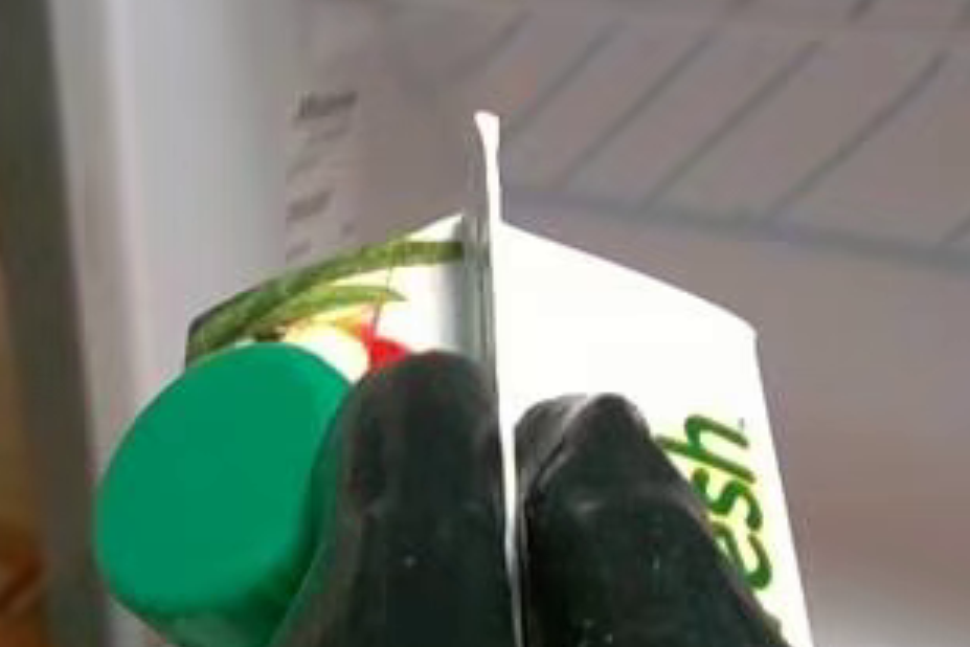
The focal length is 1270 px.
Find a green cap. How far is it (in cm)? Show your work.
Pixel: (202, 510)
Edge pixels: (156, 625), (288, 347)
Span in pixels = sqrt((288 - 156)^2 + (625 - 347)^2) = 308 px
Real span ≈ 2.7 cm
Distance = focal length * real span / span in pixels = 1270 * 2.7 / 308 = 11.1 cm
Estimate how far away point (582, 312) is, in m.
0.132
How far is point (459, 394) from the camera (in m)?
0.093
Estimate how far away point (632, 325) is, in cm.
13.5
